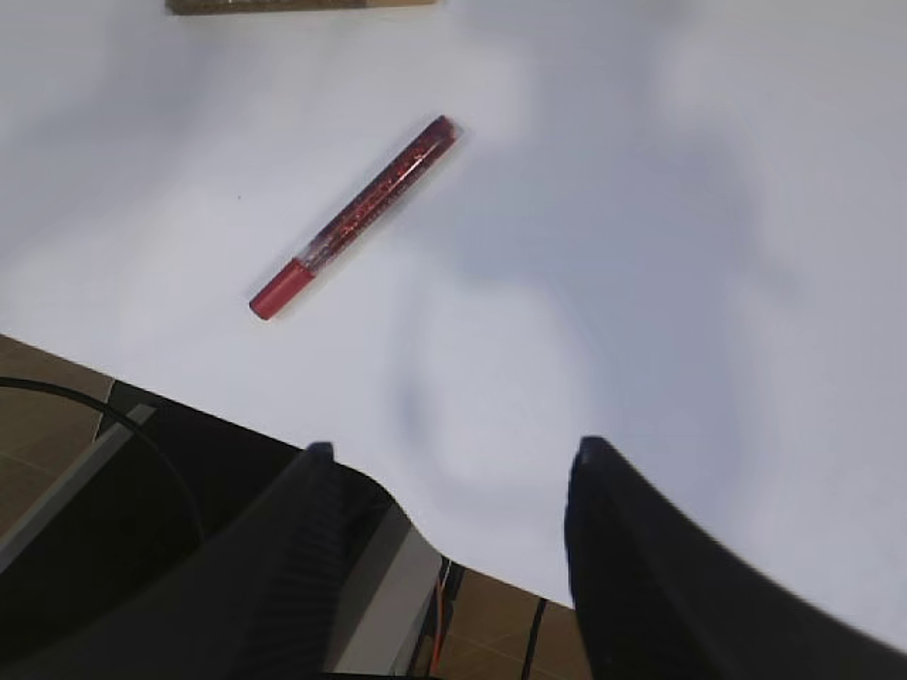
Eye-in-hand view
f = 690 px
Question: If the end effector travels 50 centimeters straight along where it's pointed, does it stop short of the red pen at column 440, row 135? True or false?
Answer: False.

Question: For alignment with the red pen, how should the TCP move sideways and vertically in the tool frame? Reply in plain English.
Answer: Aligning the claw with the red pen in the gripper's frame takes 0.0 centimeters to the left and 1.4 centimeters up.

